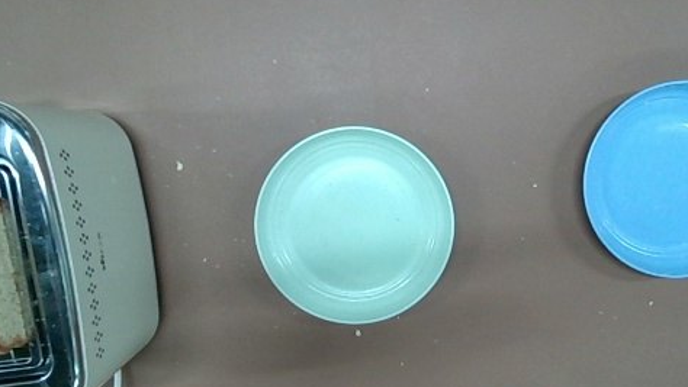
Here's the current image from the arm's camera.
the green plate at 353,212 est. width - 198mm
the blue plate at 681,170 depth - 573mm
straight-line distance the toaster at 63,168 to the blue plate at 681,170 - 572mm
